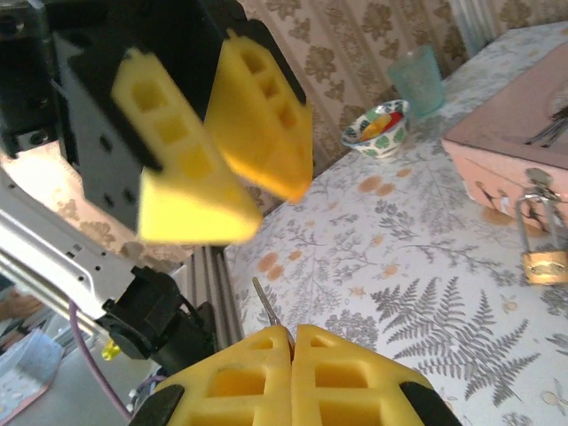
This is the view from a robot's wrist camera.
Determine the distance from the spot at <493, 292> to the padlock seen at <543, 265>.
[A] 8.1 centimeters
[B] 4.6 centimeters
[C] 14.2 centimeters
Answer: B
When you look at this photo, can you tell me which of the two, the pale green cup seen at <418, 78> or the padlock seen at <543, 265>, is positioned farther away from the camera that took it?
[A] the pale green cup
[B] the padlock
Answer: A
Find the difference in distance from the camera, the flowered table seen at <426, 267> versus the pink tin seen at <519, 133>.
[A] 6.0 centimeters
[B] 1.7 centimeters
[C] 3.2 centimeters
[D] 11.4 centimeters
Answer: A
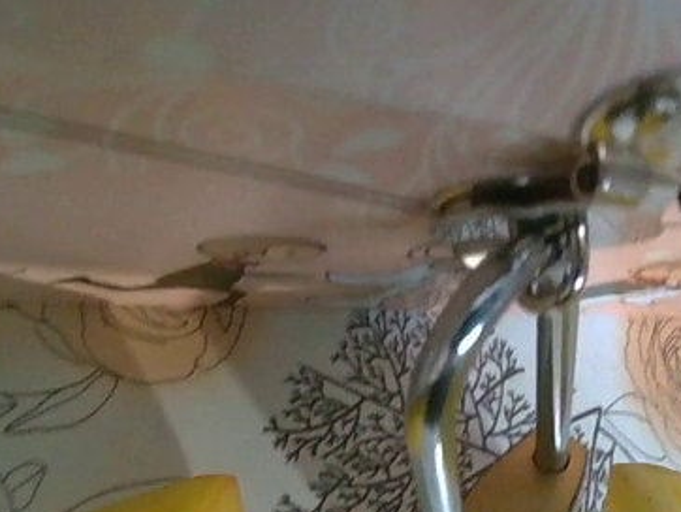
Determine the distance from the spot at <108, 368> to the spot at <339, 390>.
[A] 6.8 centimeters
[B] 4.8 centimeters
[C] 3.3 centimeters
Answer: C
